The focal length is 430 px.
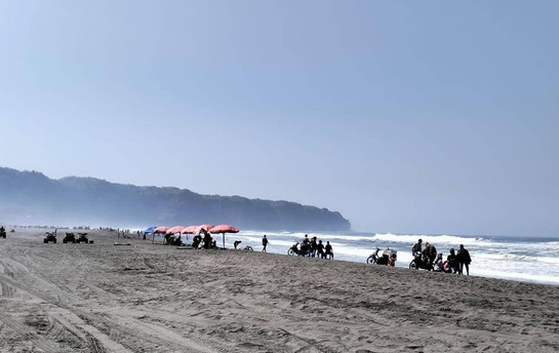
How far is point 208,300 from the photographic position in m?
10.7

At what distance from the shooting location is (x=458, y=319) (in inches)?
343

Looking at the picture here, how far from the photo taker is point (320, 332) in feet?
24.6

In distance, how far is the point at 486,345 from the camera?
6697 mm

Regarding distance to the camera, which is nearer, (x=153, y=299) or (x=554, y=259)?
(x=153, y=299)

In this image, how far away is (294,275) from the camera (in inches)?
648

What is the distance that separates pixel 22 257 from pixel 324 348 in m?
21.7

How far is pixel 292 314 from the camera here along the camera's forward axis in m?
9.08

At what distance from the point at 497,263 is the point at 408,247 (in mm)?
25486

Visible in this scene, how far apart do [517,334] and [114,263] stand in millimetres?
18111

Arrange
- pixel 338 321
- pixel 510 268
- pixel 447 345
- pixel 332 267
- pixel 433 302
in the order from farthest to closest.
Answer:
pixel 510 268, pixel 332 267, pixel 433 302, pixel 338 321, pixel 447 345

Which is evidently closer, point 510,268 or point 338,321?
point 338,321

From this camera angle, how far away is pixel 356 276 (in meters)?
16.5

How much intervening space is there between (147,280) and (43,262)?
28.8 ft

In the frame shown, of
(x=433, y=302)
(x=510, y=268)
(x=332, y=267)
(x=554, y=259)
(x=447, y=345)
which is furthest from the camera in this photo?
(x=554, y=259)

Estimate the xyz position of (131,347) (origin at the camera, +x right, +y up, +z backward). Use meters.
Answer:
(-2.26, -2.63, -6.55)

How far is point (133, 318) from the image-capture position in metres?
8.52

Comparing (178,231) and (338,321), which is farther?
(178,231)

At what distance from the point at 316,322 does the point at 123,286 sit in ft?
23.7

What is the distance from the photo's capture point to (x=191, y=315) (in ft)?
29.0

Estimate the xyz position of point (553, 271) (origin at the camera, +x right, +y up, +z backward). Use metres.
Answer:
(19.13, -6.64, -28.77)

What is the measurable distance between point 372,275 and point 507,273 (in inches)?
597

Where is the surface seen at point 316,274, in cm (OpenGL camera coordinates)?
(150, -397, -1703)
